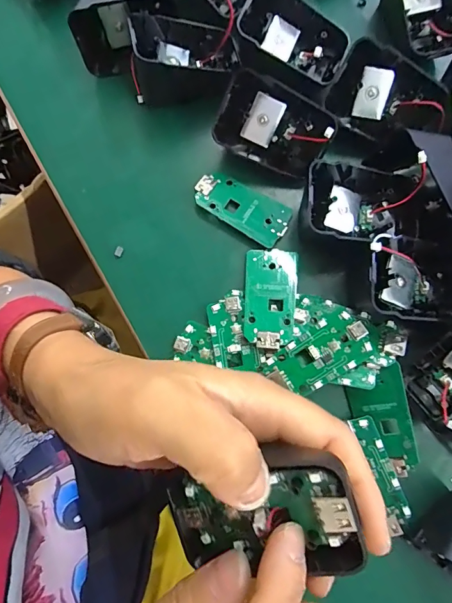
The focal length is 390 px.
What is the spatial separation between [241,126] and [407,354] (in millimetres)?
170

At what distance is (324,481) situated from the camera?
0.440 ft

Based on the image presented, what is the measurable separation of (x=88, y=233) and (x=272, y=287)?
0.12 metres

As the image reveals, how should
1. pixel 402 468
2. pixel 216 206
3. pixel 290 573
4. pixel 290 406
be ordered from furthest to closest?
pixel 216 206, pixel 402 468, pixel 290 406, pixel 290 573

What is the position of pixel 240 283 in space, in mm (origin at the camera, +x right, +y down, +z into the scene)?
(9, -12, 244)

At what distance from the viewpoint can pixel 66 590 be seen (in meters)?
0.23

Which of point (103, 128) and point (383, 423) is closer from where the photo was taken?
point (383, 423)

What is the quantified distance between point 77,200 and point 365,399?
0.732 feet

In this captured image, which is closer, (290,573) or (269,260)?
(290,573)

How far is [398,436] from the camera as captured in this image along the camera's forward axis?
0.713ft

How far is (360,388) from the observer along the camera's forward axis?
0.22 meters

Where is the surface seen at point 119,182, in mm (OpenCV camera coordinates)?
(-72, -80, 261)

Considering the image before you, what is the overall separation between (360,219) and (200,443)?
0.594ft

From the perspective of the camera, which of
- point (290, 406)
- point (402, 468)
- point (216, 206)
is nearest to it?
point (290, 406)

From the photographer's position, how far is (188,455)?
0.373 feet

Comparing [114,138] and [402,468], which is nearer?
[402,468]

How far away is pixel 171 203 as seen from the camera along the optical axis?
254 mm

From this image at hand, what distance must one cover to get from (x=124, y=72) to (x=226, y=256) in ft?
0.52

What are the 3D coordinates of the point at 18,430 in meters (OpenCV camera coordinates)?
(-0.137, 0.085, 0.256)

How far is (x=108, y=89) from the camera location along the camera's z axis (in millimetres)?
273

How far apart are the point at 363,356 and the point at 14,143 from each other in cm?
49.8

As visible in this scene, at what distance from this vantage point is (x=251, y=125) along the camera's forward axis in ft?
0.80

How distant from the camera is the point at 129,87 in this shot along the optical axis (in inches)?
10.78
